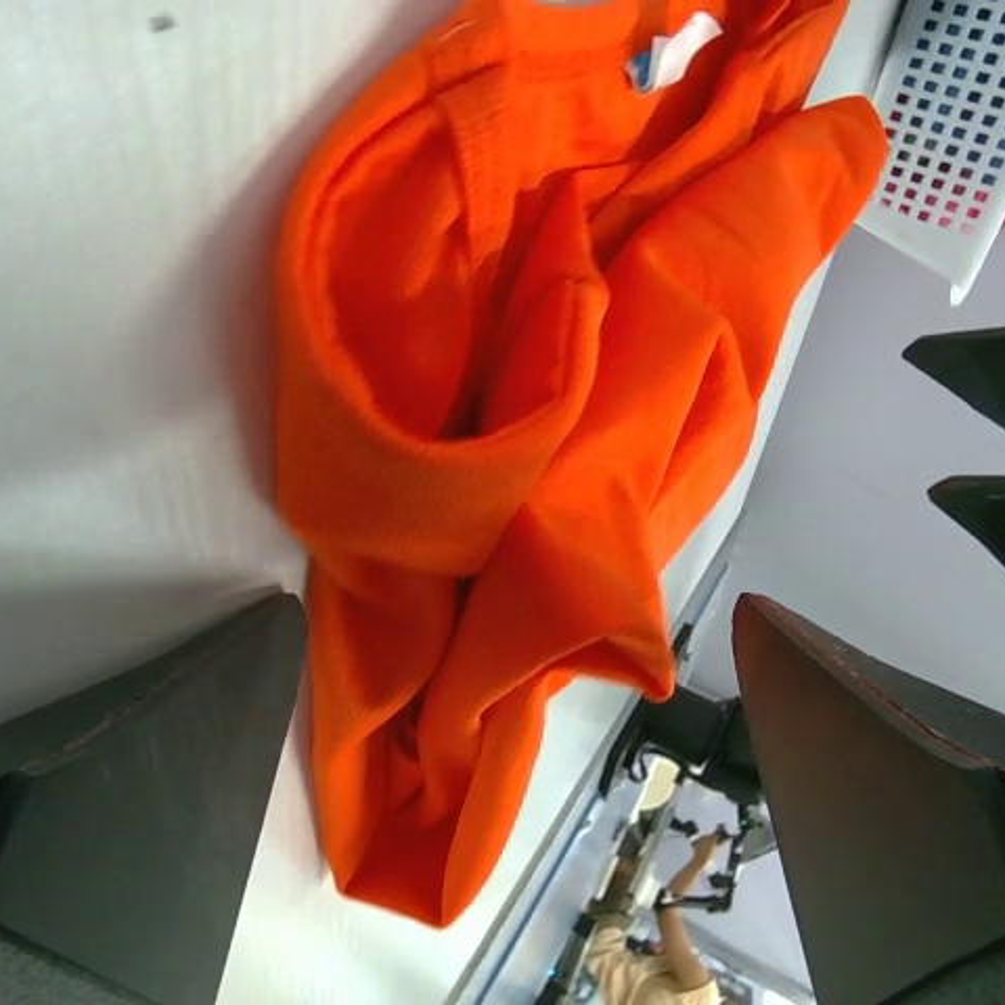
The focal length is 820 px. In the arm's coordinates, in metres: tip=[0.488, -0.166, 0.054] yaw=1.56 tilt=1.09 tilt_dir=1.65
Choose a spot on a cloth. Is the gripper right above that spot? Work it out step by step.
Cloth: at (545, 266)
Going straight down, the gripper lands at: (491, 621)
Offset right in the picture ≈ 0.042 m
Offset up in the picture ≈ 0.046 m
Picture right, in the arm's axes = (cos(yaw), sin(yaw)) = (cos(1.56), sin(1.56)) = (0.011, 1.000)
Picture up, in the arm's axes = (-sin(yaw), cos(yaw)) = (-1.000, 0.011)
Move = offset right · picture right + offset up · picture up = 0.042 · (0.011, 1.000) + 0.046 · (-1.000, 0.011) = (-0.046, 0.043) m
Target = tip + move = (0.488, -0.166) + (-0.046, 0.043) = (0.442, -0.123) m
Distance to move = √((-0.046)² + 0.043²) = 0.063 m
Lined up (within 0.02 m)? 0.063 ≥ 0.02, so no
